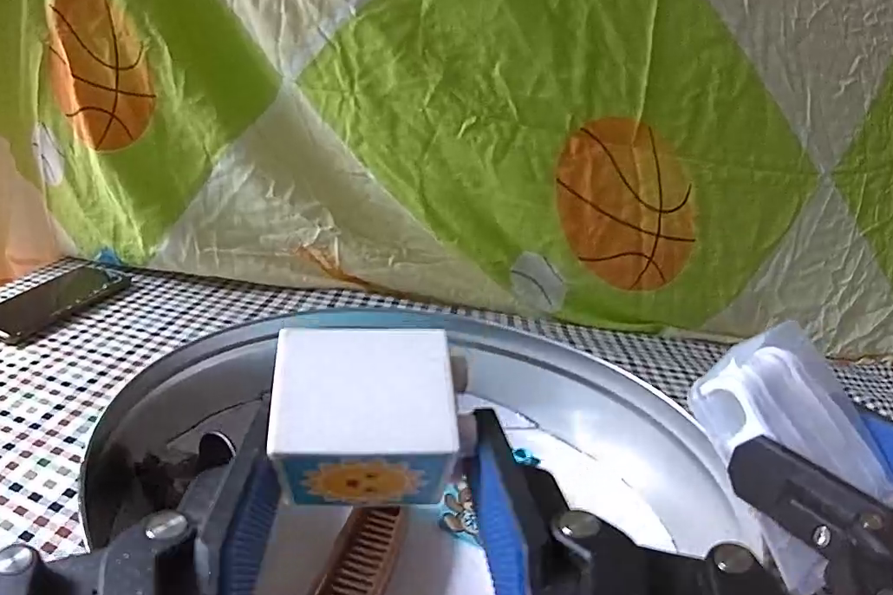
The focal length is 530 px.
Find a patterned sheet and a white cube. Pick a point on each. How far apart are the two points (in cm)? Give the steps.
Patterned sheet: pixel (433, 2), depth ≈ 39.5 cm
White cube: pixel (363, 401), depth ≈ 10.7 cm
Difference across the image ≈ 26.8 cm
Depth difference = 39.5 - 10.7 = 28.8 cm
Total distance = √(difference across the image² + depth difference²) = √(26.8² + 28.8²) = 39.3 cm
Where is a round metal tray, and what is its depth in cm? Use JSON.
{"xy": [606, 392], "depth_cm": 27.0}
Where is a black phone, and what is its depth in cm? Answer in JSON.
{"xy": [51, 301], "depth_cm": 40.4}
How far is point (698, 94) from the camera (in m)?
0.393
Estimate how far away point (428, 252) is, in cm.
49.5
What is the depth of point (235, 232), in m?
0.489
